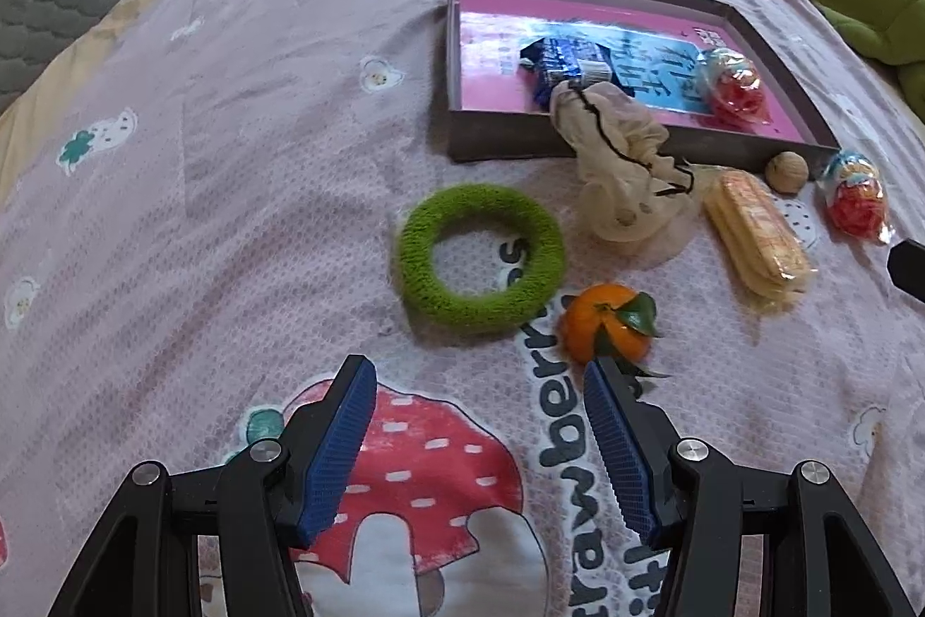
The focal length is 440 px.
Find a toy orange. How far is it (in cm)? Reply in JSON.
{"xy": [610, 316], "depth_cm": 16.9}
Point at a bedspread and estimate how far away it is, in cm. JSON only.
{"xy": [182, 266], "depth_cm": 18.3}
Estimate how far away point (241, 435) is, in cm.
14.4
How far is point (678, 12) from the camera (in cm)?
37.1
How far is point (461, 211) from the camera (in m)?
0.206
